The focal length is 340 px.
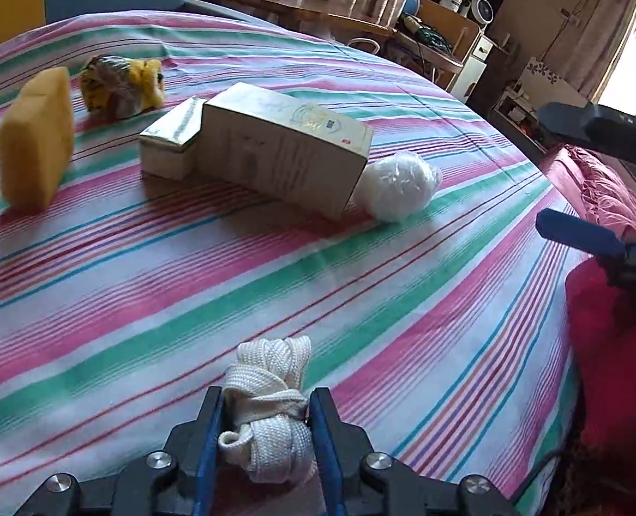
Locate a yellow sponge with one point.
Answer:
(38, 140)

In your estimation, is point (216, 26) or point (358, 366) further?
point (216, 26)

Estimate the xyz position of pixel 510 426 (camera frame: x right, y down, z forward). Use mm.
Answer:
(114, 88, 150)

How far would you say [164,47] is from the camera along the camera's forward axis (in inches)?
11.85

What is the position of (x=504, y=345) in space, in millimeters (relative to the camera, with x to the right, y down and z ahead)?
(122, 50, 186)

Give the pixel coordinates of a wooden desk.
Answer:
(303, 4)

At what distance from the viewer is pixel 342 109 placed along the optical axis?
33.6cm

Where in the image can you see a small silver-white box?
(172,143)

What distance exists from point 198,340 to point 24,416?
0.082 m

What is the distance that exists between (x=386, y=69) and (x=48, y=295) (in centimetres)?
61.3

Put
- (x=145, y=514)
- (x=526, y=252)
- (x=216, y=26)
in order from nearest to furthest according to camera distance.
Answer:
(x=145, y=514) → (x=526, y=252) → (x=216, y=26)

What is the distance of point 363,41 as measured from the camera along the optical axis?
0.845 meters

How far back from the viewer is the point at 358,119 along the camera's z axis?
33.0cm

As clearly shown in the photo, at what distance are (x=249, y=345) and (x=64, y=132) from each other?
16.9cm

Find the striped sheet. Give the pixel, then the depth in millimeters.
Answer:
(84, 298), 122 millimeters

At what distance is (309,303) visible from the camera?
160 millimetres

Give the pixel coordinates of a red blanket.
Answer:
[630,364]

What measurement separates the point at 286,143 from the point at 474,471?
19.6 centimetres

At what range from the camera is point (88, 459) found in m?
0.082

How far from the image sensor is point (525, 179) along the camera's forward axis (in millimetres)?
438

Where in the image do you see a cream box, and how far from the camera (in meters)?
[286, 146], 0.179 meters

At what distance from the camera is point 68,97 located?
0.142 metres

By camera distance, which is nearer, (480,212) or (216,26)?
(480,212)
